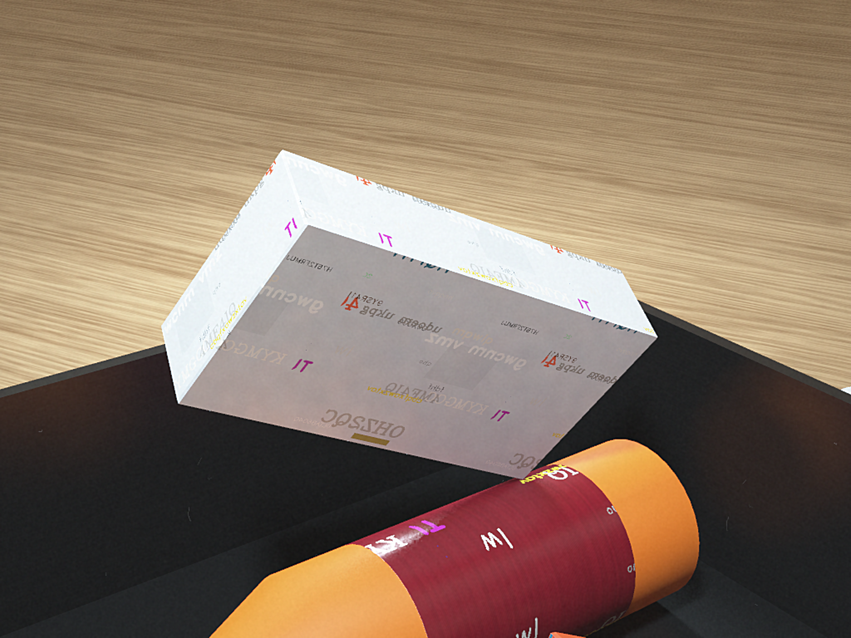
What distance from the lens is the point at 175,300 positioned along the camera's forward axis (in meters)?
0.991

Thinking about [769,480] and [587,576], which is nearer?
[587,576]

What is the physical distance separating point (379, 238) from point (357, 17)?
1453 millimetres

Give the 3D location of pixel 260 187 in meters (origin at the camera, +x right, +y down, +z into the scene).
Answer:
(-0.060, -0.048, 0.502)

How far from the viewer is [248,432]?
2.217 feet

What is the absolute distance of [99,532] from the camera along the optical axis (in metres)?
0.642

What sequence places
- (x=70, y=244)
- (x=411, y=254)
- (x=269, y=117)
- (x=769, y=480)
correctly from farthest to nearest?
(x=269, y=117)
(x=70, y=244)
(x=769, y=480)
(x=411, y=254)

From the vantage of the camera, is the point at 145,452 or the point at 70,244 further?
the point at 70,244

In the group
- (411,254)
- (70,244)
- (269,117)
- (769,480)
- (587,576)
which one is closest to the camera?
(411,254)

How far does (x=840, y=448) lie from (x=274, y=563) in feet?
0.900

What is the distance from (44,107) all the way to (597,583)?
1.046 meters

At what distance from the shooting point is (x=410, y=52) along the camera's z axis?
1.700 m

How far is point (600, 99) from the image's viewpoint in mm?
1505

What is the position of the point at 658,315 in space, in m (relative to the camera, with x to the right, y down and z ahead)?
(0.113, -0.002, 0.673)

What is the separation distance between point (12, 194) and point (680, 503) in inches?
30.38

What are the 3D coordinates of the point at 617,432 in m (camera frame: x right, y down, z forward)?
(0.099, 0.058, 0.715)

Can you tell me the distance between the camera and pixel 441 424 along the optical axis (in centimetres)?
56.9

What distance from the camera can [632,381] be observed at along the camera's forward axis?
2.286 ft

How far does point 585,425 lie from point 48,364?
1.196 feet

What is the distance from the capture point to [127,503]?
64.6cm

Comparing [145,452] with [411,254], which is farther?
[145,452]

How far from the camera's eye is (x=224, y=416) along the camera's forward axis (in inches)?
26.15

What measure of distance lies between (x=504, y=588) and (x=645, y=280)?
50.7cm
